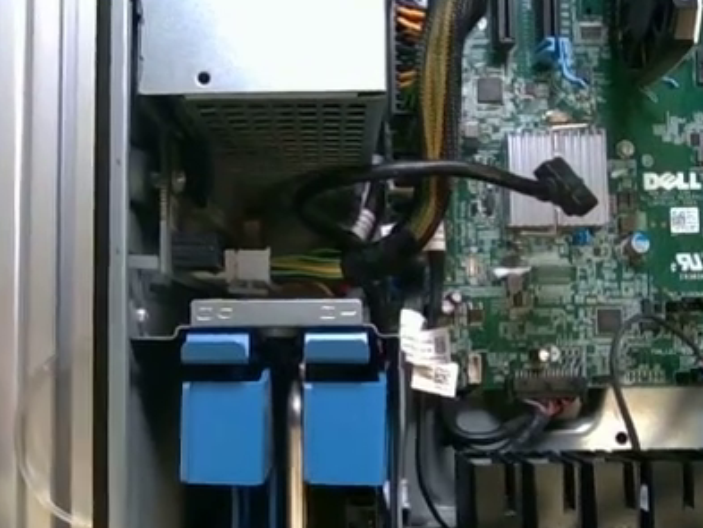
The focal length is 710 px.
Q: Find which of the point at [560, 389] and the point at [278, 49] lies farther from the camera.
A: the point at [560, 389]
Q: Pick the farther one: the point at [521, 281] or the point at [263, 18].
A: the point at [521, 281]
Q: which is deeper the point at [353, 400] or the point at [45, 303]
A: the point at [45, 303]
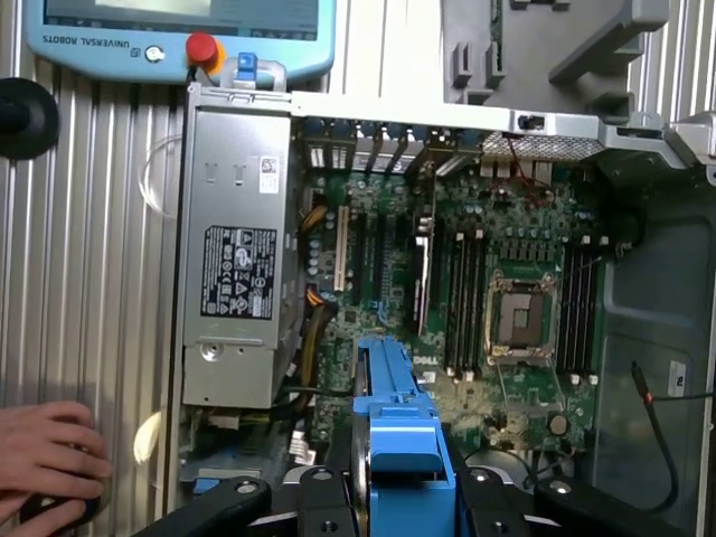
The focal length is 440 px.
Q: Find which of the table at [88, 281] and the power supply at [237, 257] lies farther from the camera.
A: the table
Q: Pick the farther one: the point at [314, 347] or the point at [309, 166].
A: the point at [309, 166]
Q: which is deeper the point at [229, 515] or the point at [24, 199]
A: the point at [24, 199]
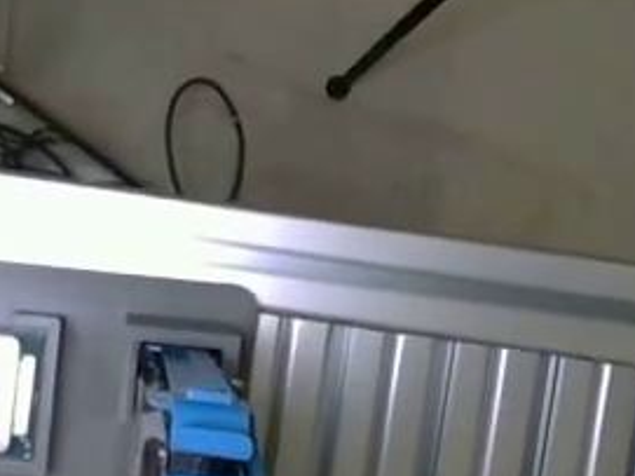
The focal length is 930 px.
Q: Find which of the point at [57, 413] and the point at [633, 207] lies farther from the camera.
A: the point at [633, 207]
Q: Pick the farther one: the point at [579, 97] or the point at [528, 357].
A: the point at [579, 97]
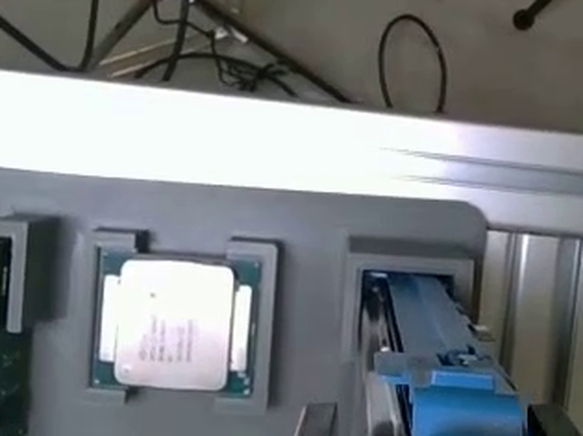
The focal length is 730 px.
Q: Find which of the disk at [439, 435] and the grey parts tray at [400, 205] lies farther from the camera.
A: the grey parts tray
